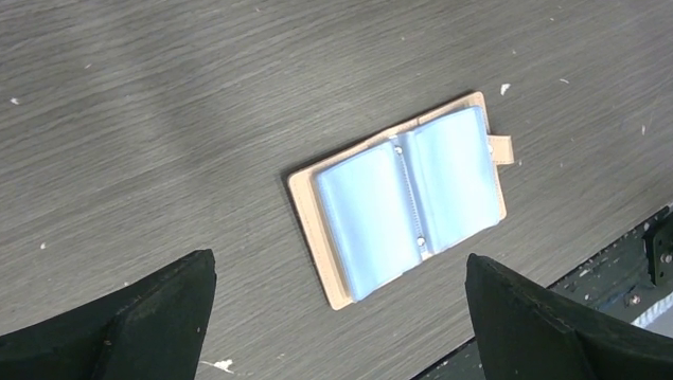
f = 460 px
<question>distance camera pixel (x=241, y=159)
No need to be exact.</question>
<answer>It's 271 millimeters away.</answer>
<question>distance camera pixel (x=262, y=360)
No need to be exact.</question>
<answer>It's 305 millimeters away.</answer>
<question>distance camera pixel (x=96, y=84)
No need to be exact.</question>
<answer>It's 233 millimeters away.</answer>
